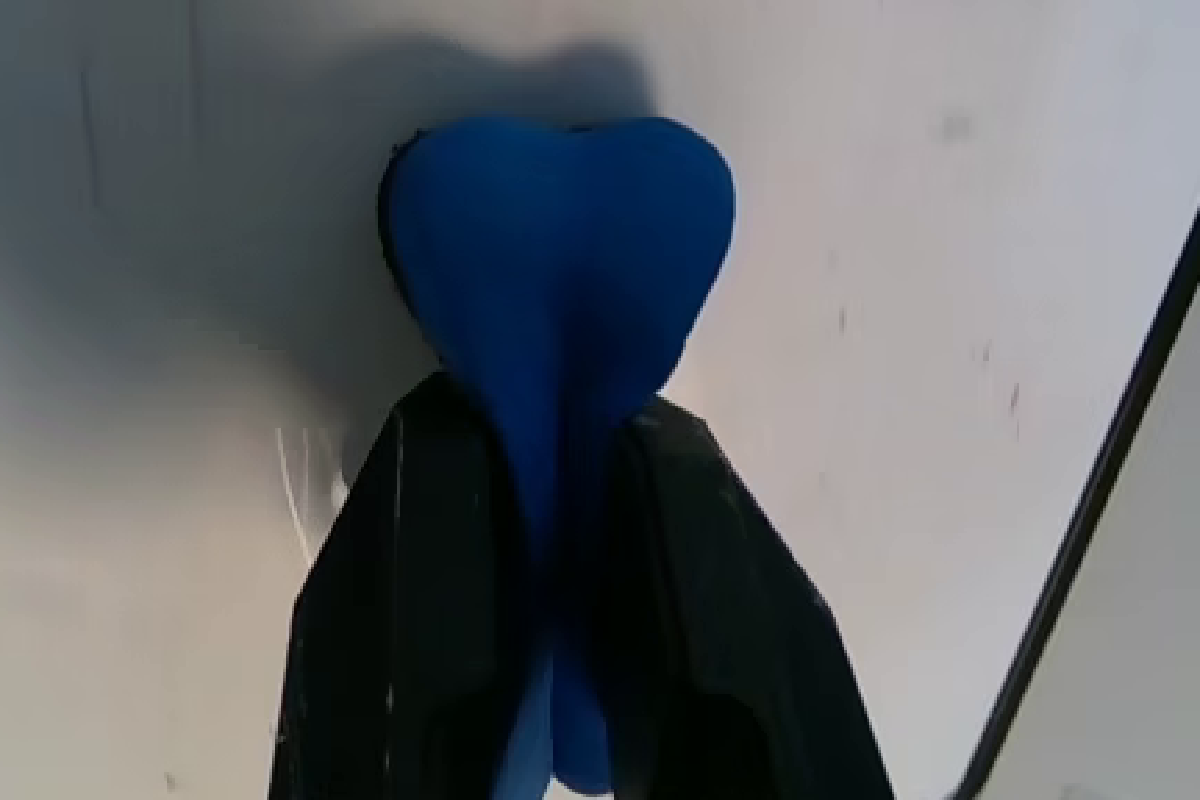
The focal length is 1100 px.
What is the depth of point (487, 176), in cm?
10.7
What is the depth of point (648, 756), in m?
0.087
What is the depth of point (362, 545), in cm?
9.4
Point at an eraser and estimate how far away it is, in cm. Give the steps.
Location: (559, 245)
Opposite edges: (558, 126), (558, 779)
Size in the image = 779 - 126 = 653 px
True size: about 6.9 cm
Depth = focal length * true size / size in the image = 1100 * 6.9 / 653 = 11.6 cm
